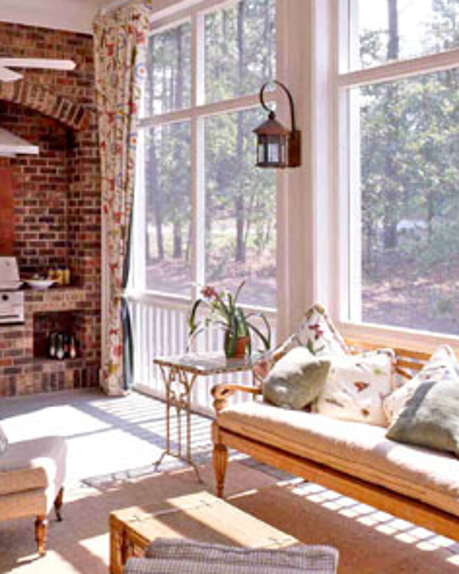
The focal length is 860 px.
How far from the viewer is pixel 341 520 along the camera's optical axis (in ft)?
14.5

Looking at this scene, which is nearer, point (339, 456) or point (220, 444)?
point (339, 456)

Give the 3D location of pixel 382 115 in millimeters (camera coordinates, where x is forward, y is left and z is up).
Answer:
(4980, -905, 1012)

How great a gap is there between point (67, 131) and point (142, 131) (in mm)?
952

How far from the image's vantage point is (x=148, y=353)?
293 inches

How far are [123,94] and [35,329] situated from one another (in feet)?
7.93

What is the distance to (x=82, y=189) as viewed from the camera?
308 inches

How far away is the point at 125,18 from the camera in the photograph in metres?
6.91

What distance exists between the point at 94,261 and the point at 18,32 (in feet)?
7.00

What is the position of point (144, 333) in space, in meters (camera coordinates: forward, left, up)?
(7.42, 0.72, -0.38)

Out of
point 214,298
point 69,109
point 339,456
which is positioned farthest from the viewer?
point 69,109

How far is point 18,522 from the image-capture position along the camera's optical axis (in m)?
4.47

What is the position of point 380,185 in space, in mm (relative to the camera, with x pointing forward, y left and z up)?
(5049, -896, 602)

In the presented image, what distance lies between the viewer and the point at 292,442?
4.22 meters

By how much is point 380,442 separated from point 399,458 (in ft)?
0.66

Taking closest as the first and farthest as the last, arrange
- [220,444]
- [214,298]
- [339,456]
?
1. [339,456]
2. [220,444]
3. [214,298]

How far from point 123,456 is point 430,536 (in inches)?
83.9

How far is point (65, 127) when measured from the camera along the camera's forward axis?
797cm

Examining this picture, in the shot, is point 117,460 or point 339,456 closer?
point 339,456

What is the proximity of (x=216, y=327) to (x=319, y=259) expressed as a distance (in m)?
1.43

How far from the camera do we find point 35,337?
811cm

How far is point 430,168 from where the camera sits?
467 centimetres
